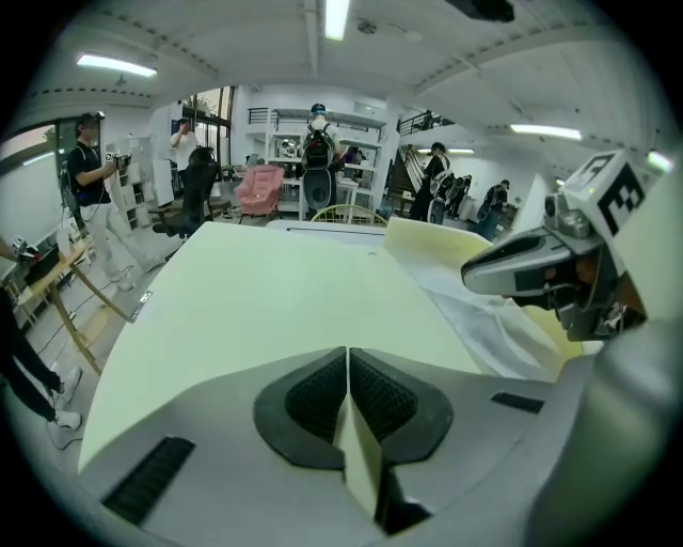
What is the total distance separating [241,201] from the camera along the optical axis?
1.819 m

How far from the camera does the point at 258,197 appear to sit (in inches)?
79.14

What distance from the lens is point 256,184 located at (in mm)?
2062

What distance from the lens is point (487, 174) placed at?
131.25 inches

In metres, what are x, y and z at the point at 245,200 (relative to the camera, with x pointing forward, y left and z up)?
(1.843, 1.405, 1.002)

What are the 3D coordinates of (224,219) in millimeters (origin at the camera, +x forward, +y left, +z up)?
(2212, 2090, 915)

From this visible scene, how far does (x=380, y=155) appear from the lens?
2.510m

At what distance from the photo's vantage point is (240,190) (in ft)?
6.019

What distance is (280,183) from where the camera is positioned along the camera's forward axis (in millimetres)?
2068

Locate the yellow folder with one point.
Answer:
(440, 244)

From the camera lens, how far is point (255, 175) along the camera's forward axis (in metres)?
2.038
